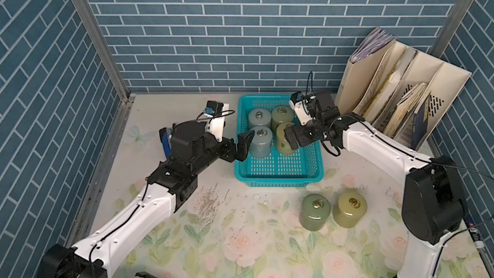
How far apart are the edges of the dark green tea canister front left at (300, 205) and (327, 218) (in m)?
0.083
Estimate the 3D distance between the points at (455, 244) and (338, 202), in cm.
35.9
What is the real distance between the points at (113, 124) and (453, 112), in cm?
124.5
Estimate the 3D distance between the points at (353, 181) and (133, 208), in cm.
71.0
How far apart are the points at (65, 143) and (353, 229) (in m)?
0.879
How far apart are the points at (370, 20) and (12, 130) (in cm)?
106.4
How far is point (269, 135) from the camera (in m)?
0.991
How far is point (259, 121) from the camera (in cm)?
103.7
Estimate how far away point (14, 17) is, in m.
0.704
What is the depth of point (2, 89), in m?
0.668
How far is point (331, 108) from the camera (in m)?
0.744
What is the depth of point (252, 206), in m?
0.930
